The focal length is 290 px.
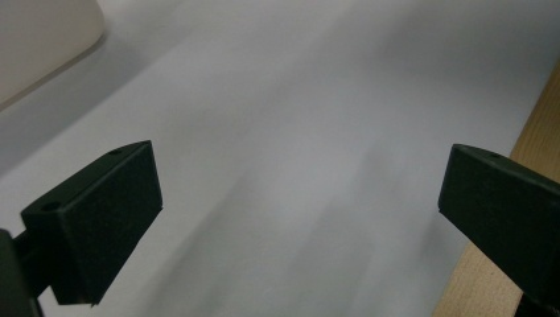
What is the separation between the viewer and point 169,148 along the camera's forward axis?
0.457 feet

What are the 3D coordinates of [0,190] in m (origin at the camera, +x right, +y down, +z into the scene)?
(-0.127, 0.015, 0.129)

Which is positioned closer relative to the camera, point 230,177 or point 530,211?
point 530,211

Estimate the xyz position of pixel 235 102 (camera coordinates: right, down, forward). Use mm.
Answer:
(-24, -30, 153)

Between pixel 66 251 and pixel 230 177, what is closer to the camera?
pixel 66 251

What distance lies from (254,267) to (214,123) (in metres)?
0.073

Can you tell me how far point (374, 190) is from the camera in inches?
5.05

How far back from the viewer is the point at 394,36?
0.177 metres

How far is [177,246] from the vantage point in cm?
11.7

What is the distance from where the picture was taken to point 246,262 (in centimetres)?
11.4

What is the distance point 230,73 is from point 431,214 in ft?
0.409

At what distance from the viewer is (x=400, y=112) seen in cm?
14.9

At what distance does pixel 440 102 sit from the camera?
15.2 centimetres

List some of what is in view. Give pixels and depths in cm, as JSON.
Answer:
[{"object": "tub", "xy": [40, 40], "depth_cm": 14.2}]

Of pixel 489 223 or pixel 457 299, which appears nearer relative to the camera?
pixel 489 223

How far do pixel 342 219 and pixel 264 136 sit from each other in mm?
54

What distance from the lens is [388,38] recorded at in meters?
0.175

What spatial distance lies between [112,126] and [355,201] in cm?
12.6
